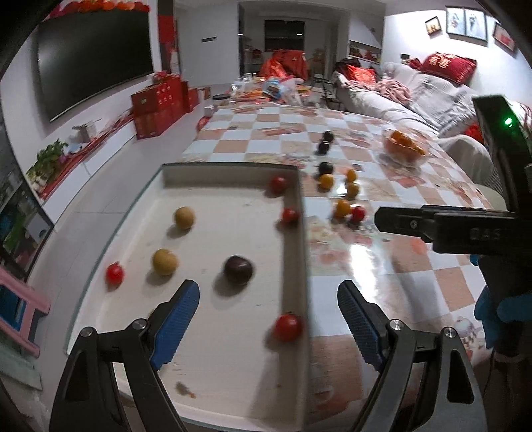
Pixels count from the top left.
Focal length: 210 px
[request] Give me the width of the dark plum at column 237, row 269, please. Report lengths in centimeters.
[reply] Around 2.7 cm
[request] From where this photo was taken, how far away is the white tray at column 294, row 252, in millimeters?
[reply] Around 209 mm
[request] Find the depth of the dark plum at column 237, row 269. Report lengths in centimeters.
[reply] Around 17.1 cm
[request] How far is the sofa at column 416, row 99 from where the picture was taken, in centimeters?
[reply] Around 133.0 cm
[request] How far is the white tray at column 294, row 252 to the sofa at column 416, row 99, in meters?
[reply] Around 2.231 m
